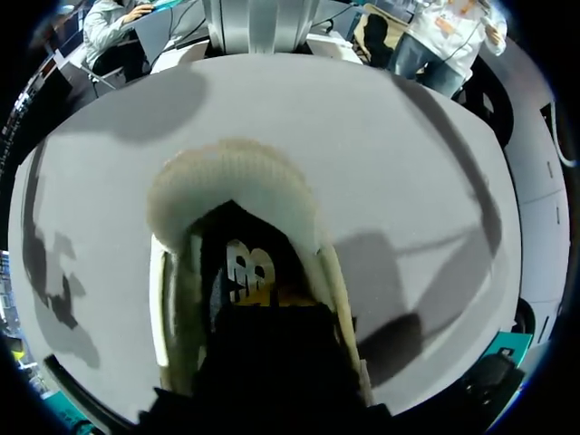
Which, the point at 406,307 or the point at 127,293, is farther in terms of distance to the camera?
the point at 406,307

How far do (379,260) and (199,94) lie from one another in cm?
26.3

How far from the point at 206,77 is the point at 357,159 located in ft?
0.692

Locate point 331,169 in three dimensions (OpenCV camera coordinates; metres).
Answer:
(0.046, -0.044, 0.173)

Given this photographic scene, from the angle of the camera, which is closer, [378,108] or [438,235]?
[438,235]

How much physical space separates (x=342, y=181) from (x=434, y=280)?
6.46 inches

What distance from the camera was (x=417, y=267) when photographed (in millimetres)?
164

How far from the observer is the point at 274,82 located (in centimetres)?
19.1

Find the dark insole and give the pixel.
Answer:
[246, 273]

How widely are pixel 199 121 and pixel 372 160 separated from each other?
0.185 meters

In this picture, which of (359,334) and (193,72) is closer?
(359,334)

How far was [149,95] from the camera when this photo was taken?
0.563 ft

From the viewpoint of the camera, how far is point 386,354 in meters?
0.141

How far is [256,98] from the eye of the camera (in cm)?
18.2

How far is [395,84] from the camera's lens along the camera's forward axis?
224 millimetres

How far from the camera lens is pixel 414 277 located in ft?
0.528

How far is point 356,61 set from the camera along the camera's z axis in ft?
1.748

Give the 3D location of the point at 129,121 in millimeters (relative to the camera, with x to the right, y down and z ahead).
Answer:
(-193, -119, 162)
